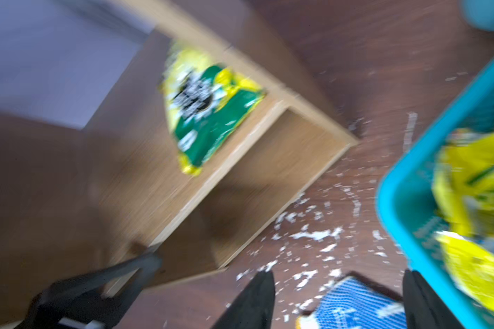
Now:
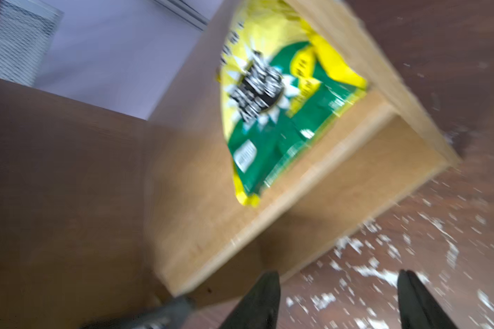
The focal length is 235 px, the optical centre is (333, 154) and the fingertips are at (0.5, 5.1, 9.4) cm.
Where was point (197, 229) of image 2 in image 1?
[150, 210]
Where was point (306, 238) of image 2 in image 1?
[250, 219]
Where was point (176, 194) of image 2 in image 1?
[127, 186]
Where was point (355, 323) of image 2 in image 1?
[292, 276]
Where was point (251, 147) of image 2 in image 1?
[192, 135]
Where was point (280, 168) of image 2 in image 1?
[215, 148]
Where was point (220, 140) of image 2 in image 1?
[166, 135]
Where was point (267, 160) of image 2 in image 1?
[203, 143]
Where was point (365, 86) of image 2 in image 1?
[263, 91]
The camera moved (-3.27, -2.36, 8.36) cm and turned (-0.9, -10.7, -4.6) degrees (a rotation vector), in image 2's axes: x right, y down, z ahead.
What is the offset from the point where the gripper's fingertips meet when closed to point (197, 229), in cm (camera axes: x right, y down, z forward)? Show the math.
Match in image 1: (150, 210)
Lens distortion: small
Corrected for the turn = (150, 210) rotated by (0.9, 10.7, 4.6) degrees = (209, 188)
Shift in y = 188 - 229 = -41 px
Pixels from centre = 188 - 154 = 34 px
Depth = (focal length × move down - pixels from centre × move ahead) / shift = (235 × (-2.36) - 34 × 8.36) / (-41) = (-554.6 - 284.24) / (-41) = -838.84 / (-41) = 20.5 cm
Right of the camera ≈ -11.9 cm
Down from the camera ≈ 6.1 cm
From the fingertips = (right, down, depth) - fingertips = (-11.9, 6.1, 20.5) - (0.5, 5.1, 9.4) = (-12.4, 1.0, 11.1) cm
Between the fingers? no
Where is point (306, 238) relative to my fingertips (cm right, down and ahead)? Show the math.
Match in image 1: (250, 219)
Lens distortion: small
Corrected for the turn = (250, 219) rotated by (0.9, 10.7, 4.6) degrees = (293, 207)
Shift in y = 207 - 238 = -31 px
Pixels from centre = 207 - 154 = 53 px
Depth = (focal length × move down - pixels from centre × move ahead) / shift = (235 × (-2.36) - 53 × 8.36) / (-31) = (-554.6 - 443.08) / (-31) = -997.68 / (-31) = 32.2 cm
Right of the camera ≈ -3.7 cm
Down from the camera ≈ 10.7 cm
From the fingertips = (right, down, depth) - fingertips = (-3.7, 10.7, 32.2) - (0.5, 5.1, 9.4) = (-4.2, 5.6, 22.8) cm
Between the fingers? no
